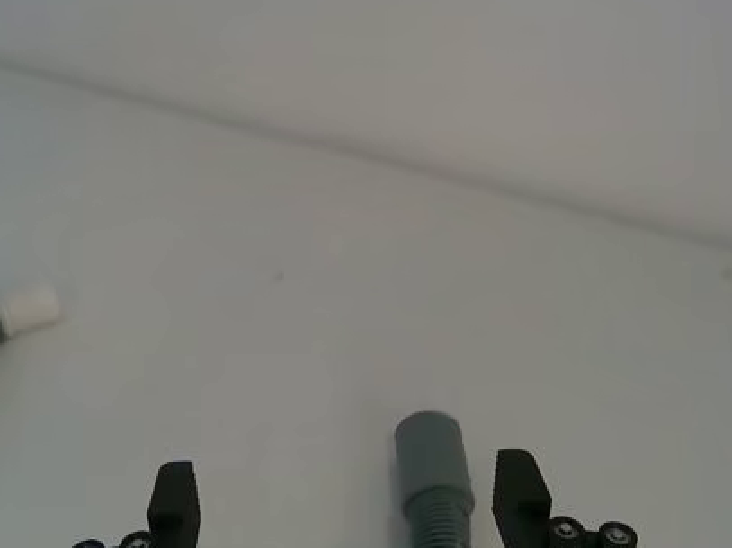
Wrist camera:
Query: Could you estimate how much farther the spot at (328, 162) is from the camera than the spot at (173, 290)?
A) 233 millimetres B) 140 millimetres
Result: B
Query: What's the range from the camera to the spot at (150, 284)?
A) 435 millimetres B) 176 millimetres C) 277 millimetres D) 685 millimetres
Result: A
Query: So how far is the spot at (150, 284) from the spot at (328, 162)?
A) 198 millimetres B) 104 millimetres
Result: A
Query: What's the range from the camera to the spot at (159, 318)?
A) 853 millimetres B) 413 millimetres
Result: B
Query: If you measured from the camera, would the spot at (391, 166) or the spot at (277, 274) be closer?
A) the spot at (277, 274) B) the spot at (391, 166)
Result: A
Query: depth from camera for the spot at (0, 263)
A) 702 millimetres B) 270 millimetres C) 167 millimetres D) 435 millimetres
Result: D
